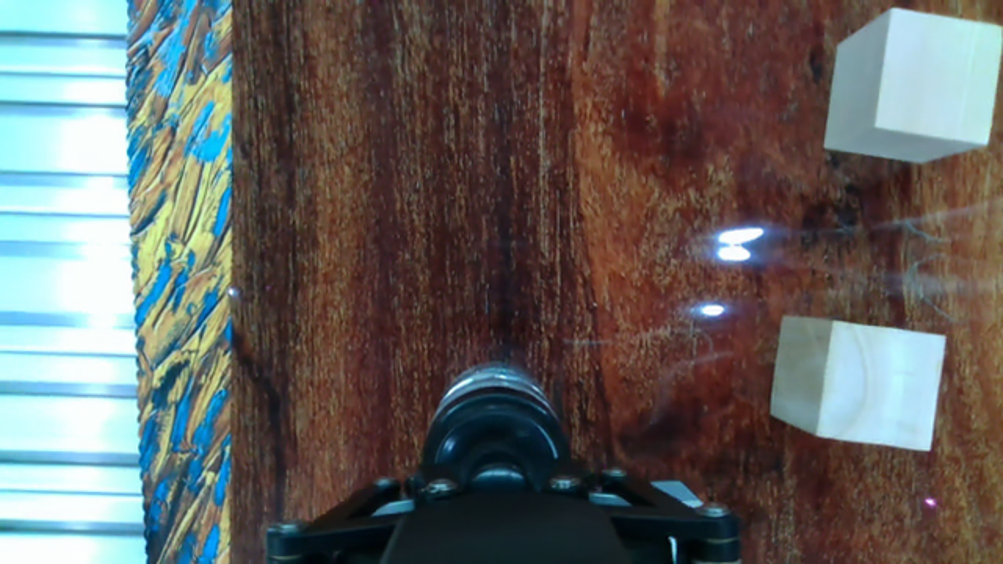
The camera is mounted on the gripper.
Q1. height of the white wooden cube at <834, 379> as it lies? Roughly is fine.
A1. Roughly 60 millimeters.

